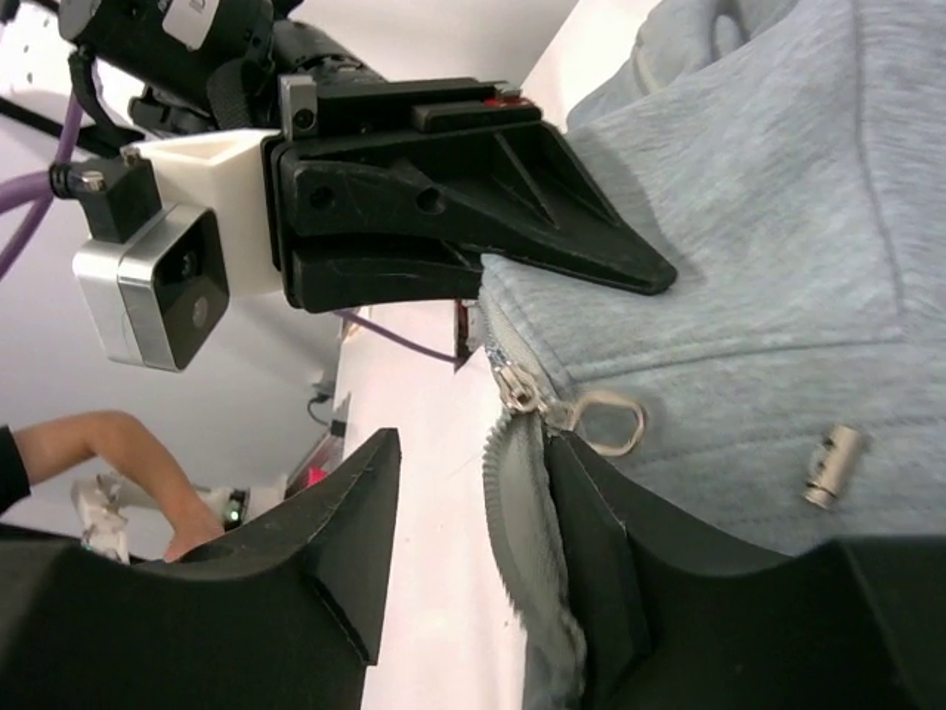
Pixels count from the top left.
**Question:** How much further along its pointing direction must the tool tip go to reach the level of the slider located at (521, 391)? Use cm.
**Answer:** 1.3

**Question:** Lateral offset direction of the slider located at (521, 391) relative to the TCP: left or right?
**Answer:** right

